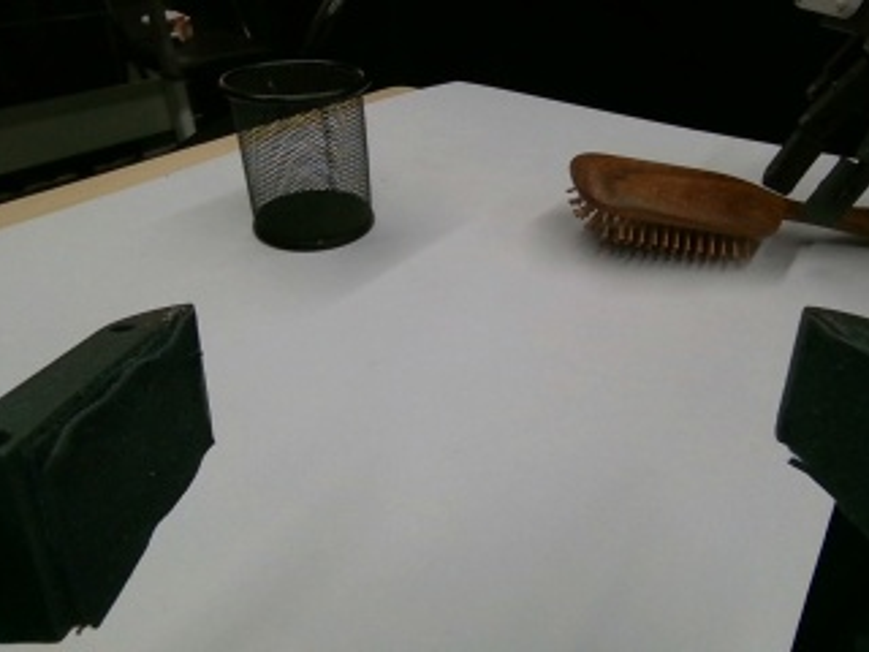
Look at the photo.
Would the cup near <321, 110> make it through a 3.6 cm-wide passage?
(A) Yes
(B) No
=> B
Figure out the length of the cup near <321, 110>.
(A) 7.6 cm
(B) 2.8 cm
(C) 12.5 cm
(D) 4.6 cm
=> C
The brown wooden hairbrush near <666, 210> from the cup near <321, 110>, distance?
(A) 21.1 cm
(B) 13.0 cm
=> A
